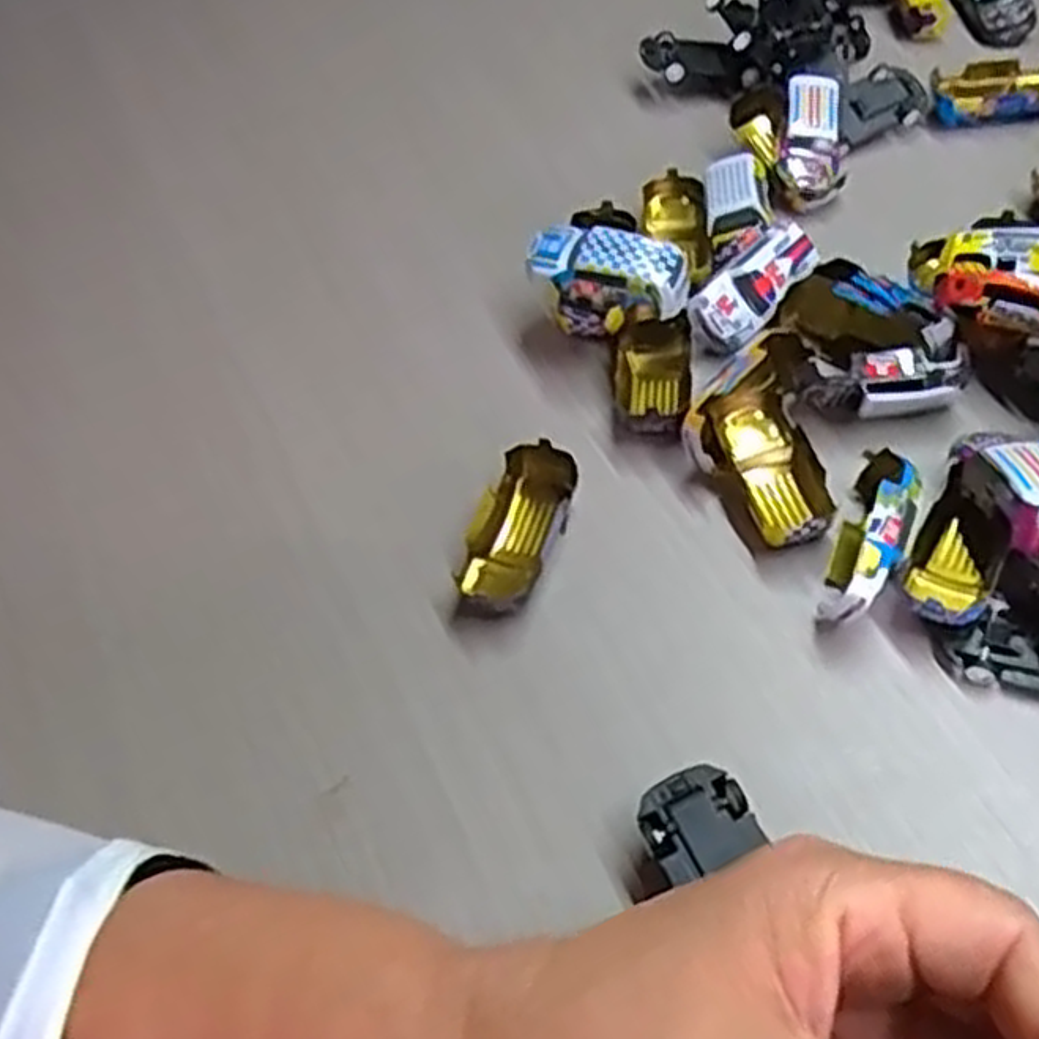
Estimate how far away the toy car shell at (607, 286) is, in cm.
43.0
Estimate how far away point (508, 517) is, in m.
0.38
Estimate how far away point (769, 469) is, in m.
0.39
